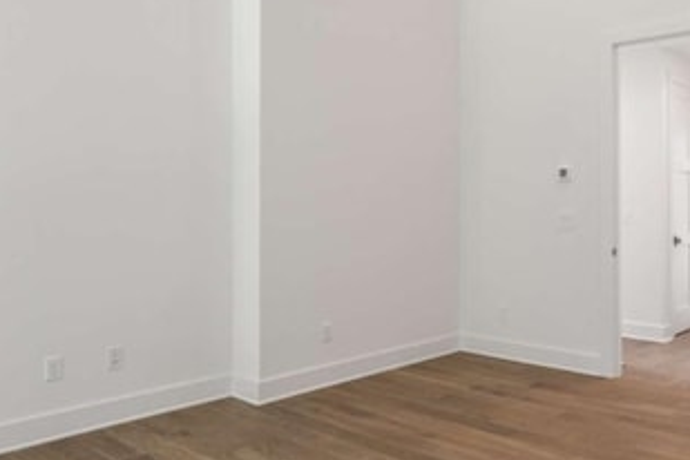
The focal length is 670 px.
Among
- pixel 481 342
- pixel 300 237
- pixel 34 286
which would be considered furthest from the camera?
pixel 481 342

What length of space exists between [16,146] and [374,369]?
9.00 feet

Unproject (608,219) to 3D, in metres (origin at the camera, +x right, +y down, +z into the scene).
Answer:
(1.94, -0.07, 4.66)

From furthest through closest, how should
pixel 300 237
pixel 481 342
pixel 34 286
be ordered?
1. pixel 481 342
2. pixel 300 237
3. pixel 34 286

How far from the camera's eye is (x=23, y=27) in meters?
3.86

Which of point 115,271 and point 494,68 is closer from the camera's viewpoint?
point 115,271

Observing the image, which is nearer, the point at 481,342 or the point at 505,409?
the point at 505,409

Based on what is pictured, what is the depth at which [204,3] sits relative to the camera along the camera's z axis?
178 inches

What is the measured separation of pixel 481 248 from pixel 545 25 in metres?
1.90

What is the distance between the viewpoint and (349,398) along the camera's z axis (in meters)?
4.50

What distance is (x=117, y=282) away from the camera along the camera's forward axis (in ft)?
13.8

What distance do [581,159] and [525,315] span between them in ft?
4.40

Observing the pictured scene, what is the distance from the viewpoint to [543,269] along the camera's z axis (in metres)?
5.11

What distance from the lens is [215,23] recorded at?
4.59m

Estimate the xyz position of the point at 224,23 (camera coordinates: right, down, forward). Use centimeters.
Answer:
(-76, -136, 462)

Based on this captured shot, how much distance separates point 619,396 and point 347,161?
252 centimetres

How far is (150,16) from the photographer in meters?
4.30

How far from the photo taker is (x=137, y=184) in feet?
14.0

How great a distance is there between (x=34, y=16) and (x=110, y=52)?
1.34 feet

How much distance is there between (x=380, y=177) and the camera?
517 centimetres

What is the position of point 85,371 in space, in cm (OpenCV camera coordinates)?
(-142, 80, 410)

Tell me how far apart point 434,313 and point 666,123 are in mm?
2963
